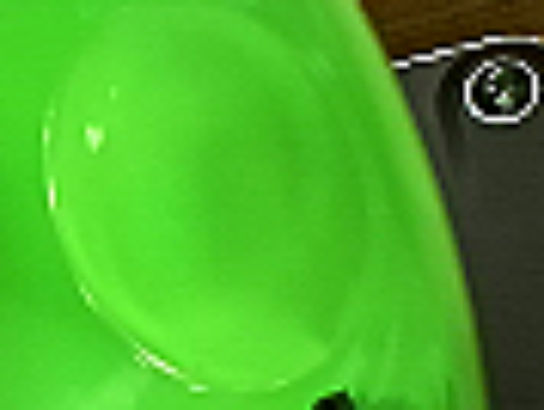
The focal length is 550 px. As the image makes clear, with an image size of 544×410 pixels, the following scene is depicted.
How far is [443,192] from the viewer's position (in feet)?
1.500

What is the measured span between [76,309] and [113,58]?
0.084 metres

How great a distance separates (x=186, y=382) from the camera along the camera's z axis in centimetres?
18.3

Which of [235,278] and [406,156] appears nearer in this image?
[406,156]

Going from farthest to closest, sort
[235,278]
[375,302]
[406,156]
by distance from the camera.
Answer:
1. [235,278]
2. [375,302]
3. [406,156]

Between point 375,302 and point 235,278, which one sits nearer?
point 375,302

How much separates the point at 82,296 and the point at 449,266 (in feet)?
0.436

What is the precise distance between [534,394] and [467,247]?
11.0 cm

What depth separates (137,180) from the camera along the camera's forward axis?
0.175 meters

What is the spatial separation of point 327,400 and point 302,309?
36 millimetres

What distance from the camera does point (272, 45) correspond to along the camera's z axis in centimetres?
15.0

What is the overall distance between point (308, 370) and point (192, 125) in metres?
0.081

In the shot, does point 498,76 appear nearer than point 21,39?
No

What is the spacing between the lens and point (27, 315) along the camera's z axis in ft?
0.597

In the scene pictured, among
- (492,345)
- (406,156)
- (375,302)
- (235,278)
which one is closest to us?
(406,156)

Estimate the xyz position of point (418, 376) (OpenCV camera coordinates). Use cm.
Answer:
(3.1, 3.6, 11.7)

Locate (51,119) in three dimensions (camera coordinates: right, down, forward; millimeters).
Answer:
(-72, -28, 179)

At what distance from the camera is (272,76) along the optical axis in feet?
0.508

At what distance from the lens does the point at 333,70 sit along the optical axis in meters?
0.110

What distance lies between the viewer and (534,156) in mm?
416

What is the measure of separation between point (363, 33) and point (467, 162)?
37.1 cm

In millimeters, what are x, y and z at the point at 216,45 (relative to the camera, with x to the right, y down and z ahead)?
(-16, -46, 158)

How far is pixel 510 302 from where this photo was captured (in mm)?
399
